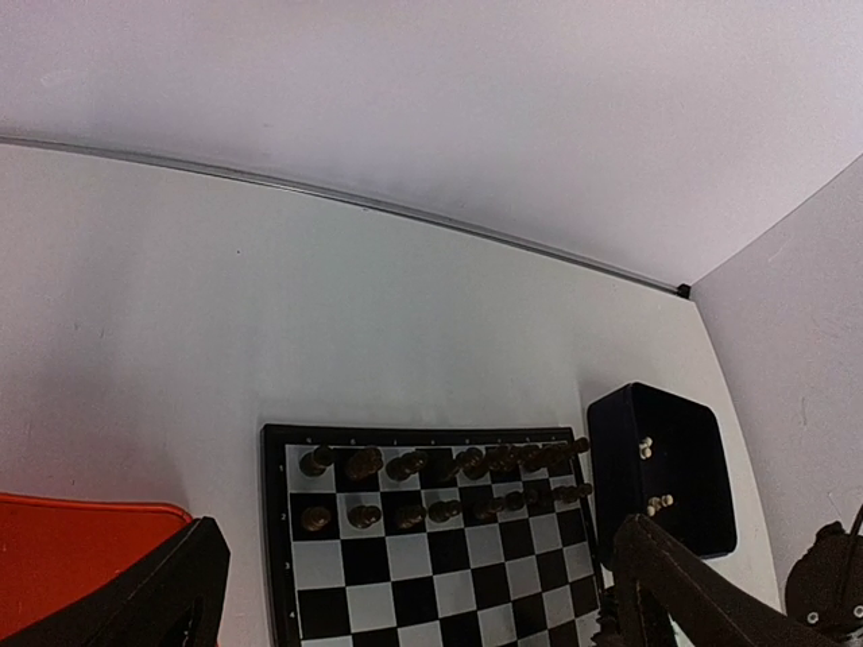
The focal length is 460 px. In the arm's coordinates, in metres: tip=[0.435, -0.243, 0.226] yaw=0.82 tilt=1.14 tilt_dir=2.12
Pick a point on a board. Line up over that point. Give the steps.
Board: pixel (465, 580)
Where the gripper would land: (252, 574)
Error right in the image ~ 0.147 m
Error up in the image ~ 0.006 m
Image right, in the arm's axes = (cos(yaw), sin(yaw)) = (cos(0.82), sin(0.82)) = (0.682, 0.731)
Image up, in the arm's axes = (-sin(yaw), cos(yaw)) = (-0.731, 0.682)
Move = error right * image right + error up * image up = 0.147 * (0.682, 0.731) + 0.006 * (-0.731, 0.682) = (0.096, 0.112) m
Goal = tip + move = (0.435, -0.243) + (0.096, 0.112) = (0.531, -0.131) m
Distance to move = sqrt(0.096**2 + 0.112**2) = 0.148 m
Lined up to begin with (within 0.02 m)? 0.148 >= 0.02, so no
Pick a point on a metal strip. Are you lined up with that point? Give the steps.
Metal strip: pixel (109, 154)
Where the gripper would land: (252, 574)
Error right in the image ~ -0.215 m
Error up in the image ~ 0.322 m
Image right, in the arm's axes = (cos(yaw), sin(yaw)) = (cos(0.82), sin(0.82)) = (0.682, 0.731)
Image up, in the arm's axes = (-sin(yaw), cos(yaw)) = (-0.731, 0.682)
Move = error right * image right + error up * image up = -0.215 * (0.682, 0.731) + 0.322 * (-0.731, 0.682) = (-0.382, 0.062) m
Goal = tip + move = (0.435, -0.243) + (-0.382, 0.062) = (0.053, -0.181) m
Distance to move = sqrt((-0.382)**2 + 0.062**2) = 0.387 m
Lined up (within 0.02 m)? 0.387 >= 0.02, so no
